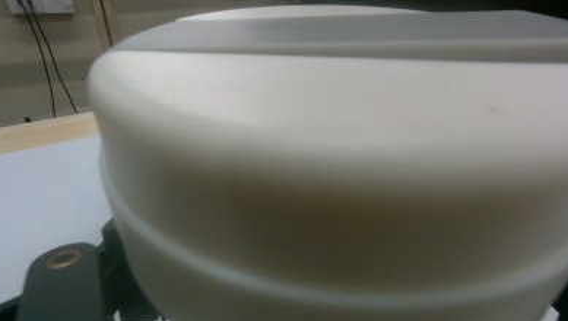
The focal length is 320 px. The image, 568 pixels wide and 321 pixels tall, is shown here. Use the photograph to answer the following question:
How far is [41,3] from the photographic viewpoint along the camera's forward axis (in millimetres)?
1016

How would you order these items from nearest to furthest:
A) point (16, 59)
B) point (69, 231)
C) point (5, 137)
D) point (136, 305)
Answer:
1. point (136, 305)
2. point (69, 231)
3. point (5, 137)
4. point (16, 59)

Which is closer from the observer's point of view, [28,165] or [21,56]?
[28,165]

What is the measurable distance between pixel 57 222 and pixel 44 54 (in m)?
1.19

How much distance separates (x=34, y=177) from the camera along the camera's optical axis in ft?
0.75

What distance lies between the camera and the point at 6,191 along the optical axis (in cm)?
21.4

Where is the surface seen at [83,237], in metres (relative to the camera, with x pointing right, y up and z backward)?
(-0.119, -0.045, -0.187)

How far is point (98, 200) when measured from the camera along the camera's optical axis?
0.21 m

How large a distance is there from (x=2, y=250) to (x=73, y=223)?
35mm

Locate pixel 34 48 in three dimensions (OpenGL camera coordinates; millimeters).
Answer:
(-836, 374, -1061)

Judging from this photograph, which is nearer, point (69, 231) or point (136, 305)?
point (136, 305)

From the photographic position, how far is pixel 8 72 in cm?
104.3

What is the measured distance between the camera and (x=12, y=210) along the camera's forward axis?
20.0cm

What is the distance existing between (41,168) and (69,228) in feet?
0.25

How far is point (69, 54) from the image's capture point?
1.14m

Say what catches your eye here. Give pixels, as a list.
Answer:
- lid (357,155)

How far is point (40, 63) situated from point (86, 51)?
0.15 meters

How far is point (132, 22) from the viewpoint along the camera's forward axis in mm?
1222
